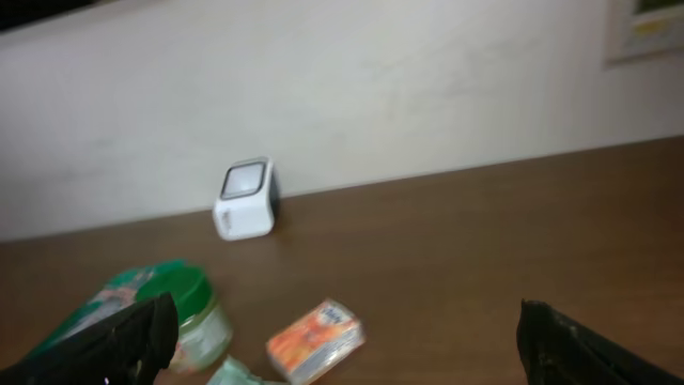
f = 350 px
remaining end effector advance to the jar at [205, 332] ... 17 cm.
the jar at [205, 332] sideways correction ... 13 cm left.
